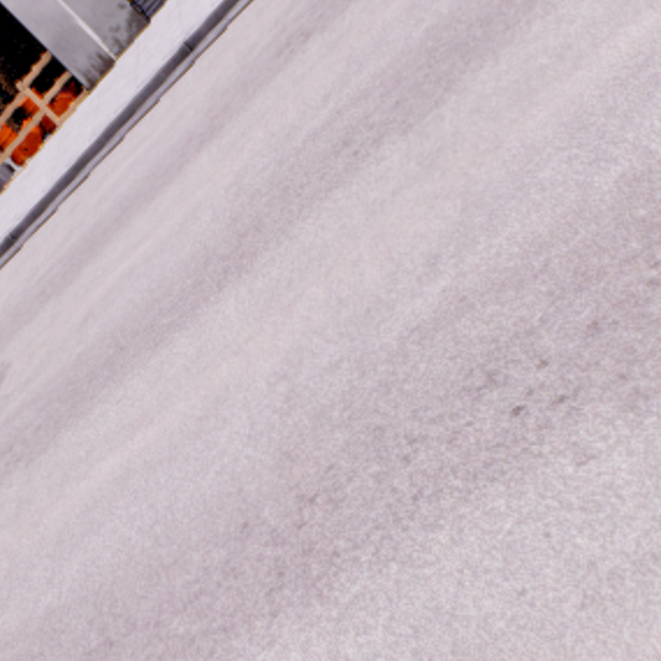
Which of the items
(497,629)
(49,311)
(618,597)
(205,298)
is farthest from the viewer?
(49,311)

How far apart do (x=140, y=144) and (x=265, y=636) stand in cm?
1042

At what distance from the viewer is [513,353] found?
4.16 m

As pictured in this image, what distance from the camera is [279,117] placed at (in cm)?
892

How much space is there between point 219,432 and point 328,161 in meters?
3.00

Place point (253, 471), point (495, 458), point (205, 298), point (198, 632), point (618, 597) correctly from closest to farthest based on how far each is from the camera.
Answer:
point (618, 597)
point (495, 458)
point (198, 632)
point (253, 471)
point (205, 298)

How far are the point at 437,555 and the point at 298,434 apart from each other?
1555 millimetres

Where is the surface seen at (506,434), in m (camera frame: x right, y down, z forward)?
(0.86, 0.55, 3.81)

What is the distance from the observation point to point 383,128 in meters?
6.93

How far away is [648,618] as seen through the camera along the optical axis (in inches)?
111

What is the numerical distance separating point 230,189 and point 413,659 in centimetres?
629

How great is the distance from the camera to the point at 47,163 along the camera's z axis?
53.9 ft

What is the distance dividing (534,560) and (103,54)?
1717 cm

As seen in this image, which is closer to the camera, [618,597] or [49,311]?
[618,597]

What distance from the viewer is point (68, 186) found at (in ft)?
47.3

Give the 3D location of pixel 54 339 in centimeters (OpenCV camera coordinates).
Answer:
(-369, 14, 955)

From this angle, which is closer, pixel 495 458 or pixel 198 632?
pixel 495 458

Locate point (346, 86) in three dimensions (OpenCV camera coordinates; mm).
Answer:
(94, -2390, 8112)

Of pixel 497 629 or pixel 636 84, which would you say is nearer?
pixel 497 629

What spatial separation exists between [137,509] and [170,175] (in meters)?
6.07

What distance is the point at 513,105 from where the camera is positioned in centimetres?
578

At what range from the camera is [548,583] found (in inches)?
124

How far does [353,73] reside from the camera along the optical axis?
8.22 metres
